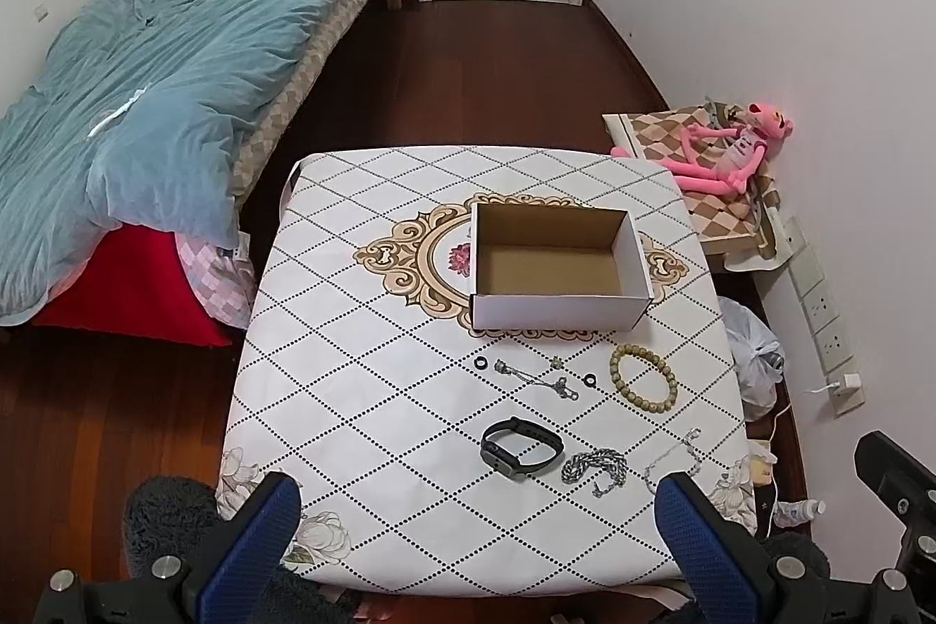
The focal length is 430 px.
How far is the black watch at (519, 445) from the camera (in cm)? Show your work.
True size: about 7.3 cm
Edge pixels: (482, 459), (555, 433)
Size in the image = sqrt((555 - 482)^2 + (459 - 433)^2) = 77 px
Distance from the camera = focal length * true size / size in the image = 430 * 7.3 / 77 = 40.8 cm
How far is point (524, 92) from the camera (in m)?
1.41
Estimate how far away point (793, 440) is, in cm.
77.8
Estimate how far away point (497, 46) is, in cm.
160.3
